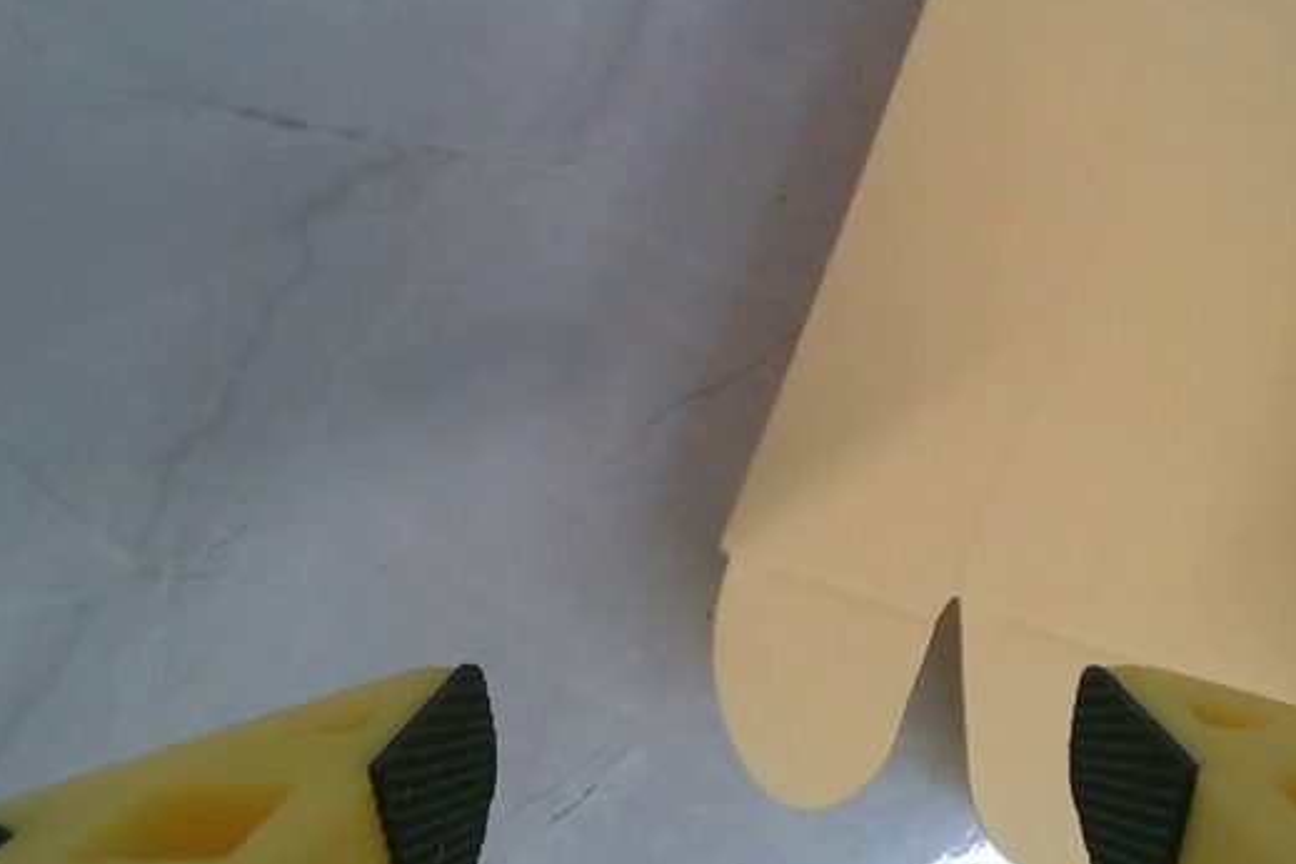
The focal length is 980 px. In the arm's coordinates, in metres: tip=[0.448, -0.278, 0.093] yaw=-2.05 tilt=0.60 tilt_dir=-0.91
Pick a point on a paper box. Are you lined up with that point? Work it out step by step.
Paper box: pixel (1187, 320)
Spot straight below the gripper: (662, 599)
Gap right in the image ≈ 0.098 m
Gap up in the image ≈ 0.046 m
Image right, in the arm's axes = (cos(yaw), sin(yaw)) = (cos(-2.05), sin(-2.05)) = (-0.461, -0.887)
Image up, in the arm's axes = (-sin(yaw), cos(yaw)) = (0.887, -0.461)
Move = gap right × image right + gap up × image up = 0.098 × (-0.461, -0.887) + 0.046 × (0.887, -0.461) = (-0.004, -0.108) m
Target = tip + move = (0.448, -0.278) + (-0.004, -0.108) = (0.444, -0.386) m
Distance to move = √((-0.004)² + (-0.108)²) = 0.108 m
Lined up (within 0.02 m)? 0.108 ≥ 0.02, so no
